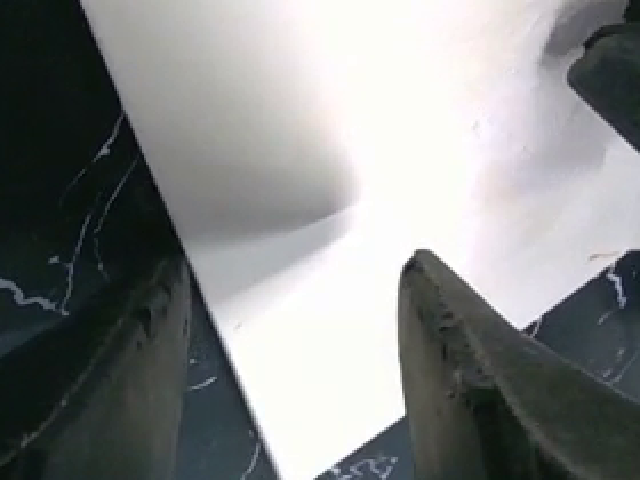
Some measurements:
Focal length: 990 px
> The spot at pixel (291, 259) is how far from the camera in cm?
16.8 cm
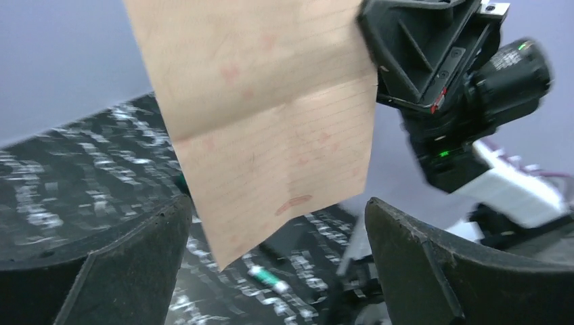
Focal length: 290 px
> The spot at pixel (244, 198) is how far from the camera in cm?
19.7 cm
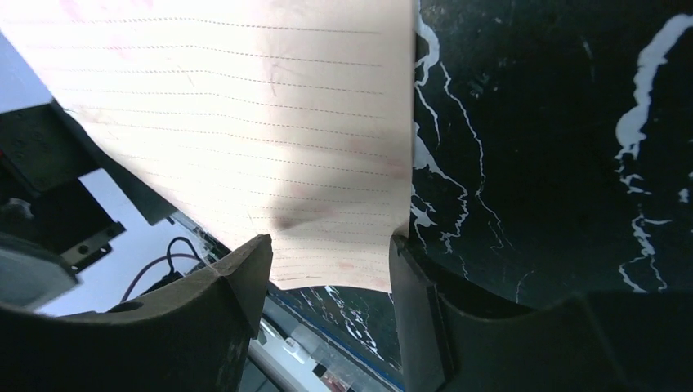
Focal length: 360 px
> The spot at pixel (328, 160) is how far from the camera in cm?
13.0 cm
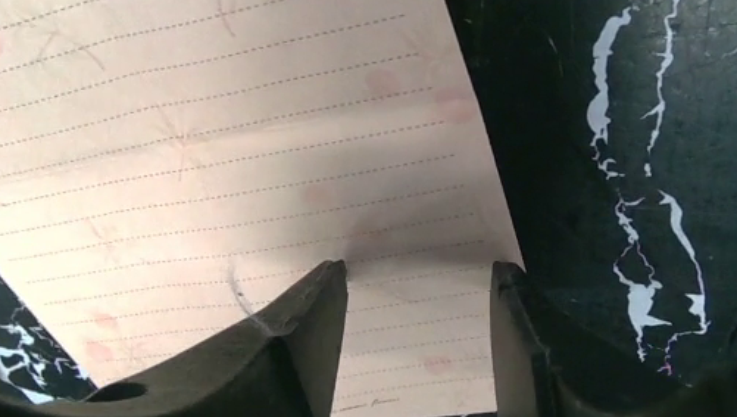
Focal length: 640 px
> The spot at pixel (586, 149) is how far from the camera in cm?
12.4 cm
